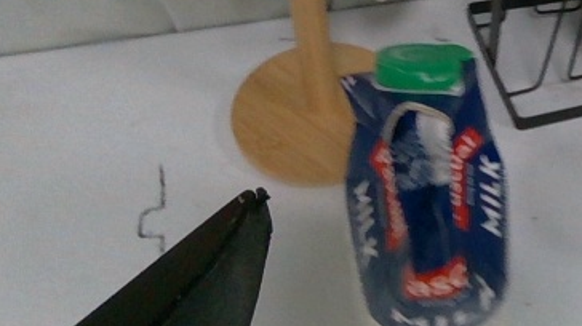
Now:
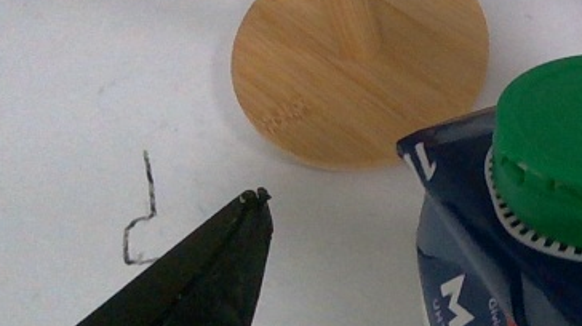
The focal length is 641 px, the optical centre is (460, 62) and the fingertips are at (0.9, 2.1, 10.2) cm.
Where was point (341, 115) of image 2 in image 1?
[304, 148]
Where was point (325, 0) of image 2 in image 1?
[304, 71]
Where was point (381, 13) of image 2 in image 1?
[339, 86]
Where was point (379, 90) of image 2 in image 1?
[332, 134]
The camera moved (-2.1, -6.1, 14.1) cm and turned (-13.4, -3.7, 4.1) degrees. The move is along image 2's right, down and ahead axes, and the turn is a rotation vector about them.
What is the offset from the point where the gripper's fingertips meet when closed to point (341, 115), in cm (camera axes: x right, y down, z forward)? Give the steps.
Same point in image 1: (304, 148)
Lens distortion: small
With the camera's turn undone = (304, 148) rotated by (13.4, 3.7, -4.1) degrees = (349, 7)
Shift in y = 7 - 115 = -108 px
Pixels from centre = 7 - 62 = -55 px
Depth = (focal length * move down - pixels from centre * move ahead) / shift = (641 * (-6.1) - (-55) * 14.1) / (-108) = (-3910.1 - (-775.5)) / (-108) = -3134.6 / (-108) = 29.0 cm
Right of the camera = (x - centre x) * depth / focal length = (341 - 460) * 29.0 / 641 = -5.4 cm
Down from the camera = (y - centre y) * depth / focal length = (115 - 62) * 29.0 / 641 = 2.4 cm
From the fingertips = (right, down, depth) - fingertips = (-5.4, 2.4, 29.0) - (0.9, 2.1, 10.2) = (-6.3, 0.3, 18.8) cm
Would the fingertips close on that exact spot? no
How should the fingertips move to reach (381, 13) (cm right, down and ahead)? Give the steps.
Same point in image 1: (339, 86)
Lens distortion: small
With the camera's turn undone = (339, 86) rotated by (13.4, 3.7, -4.1) degrees = (376, -58)
Shift in y = -58 - 13 = -71 px
Pixels from centre = -58 - 62 = -120 px
Depth = (focal length * move down - pixels from centre * move ahead) / shift = (641 * (-6.1) - (-120) * 14.1) / (-71) = (-3910.1 - (-1692)) / (-71) = -2218.1 / (-71) = 31.2 cm
Right of the camera = (x - centre x) * depth / focal length = (381 - 460) * 31.2 / 641 = -3.8 cm
Down from the camera = (y - centre y) * depth / focal length = (13 - 62) * 31.2 / 641 = -2.4 cm
From the fingertips = (right, down, depth) - fingertips = (-3.8, -2.4, 31.2) - (0.9, 2.1, 10.2) = (-4.7, -4.5, 21.0) cm
Would the fingertips close on that exact spot? no
